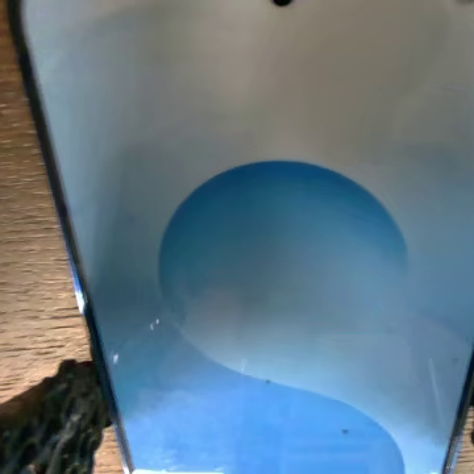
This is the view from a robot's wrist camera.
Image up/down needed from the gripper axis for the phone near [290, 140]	up
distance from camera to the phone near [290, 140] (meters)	0.07
